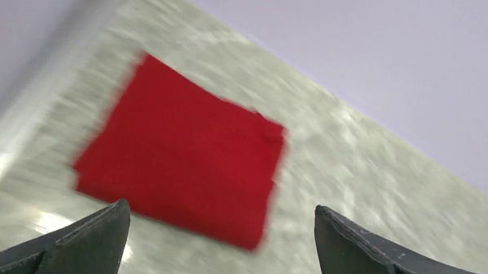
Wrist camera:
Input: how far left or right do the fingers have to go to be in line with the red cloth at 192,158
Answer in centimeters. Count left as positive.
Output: 5.2
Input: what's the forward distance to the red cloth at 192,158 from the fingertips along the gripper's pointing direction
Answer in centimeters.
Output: 20.2
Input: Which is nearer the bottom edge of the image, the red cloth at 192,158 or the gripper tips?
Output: the gripper tips
